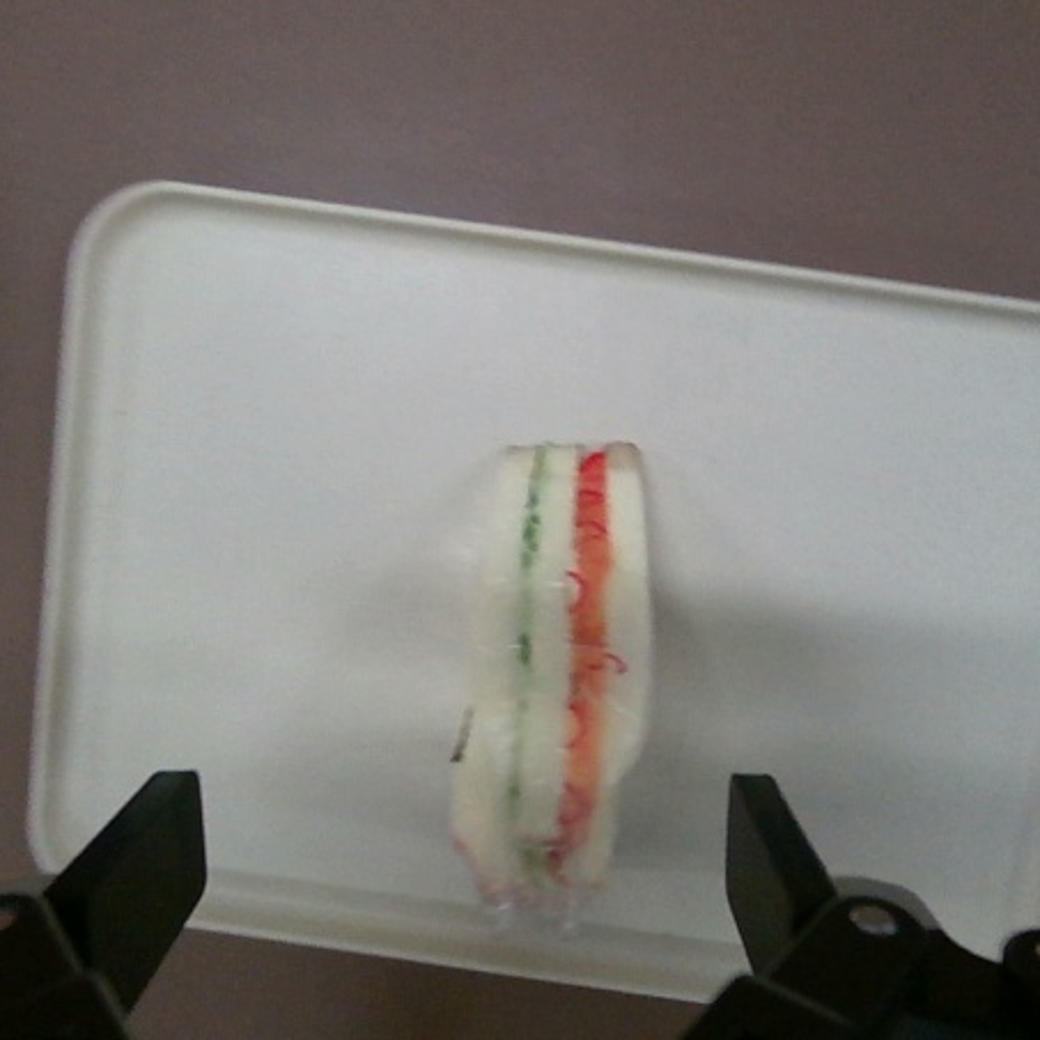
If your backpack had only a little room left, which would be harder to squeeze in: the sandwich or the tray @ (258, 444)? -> the tray
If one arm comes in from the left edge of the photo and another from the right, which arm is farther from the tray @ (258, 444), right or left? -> right
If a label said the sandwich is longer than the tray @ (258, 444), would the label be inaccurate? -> yes
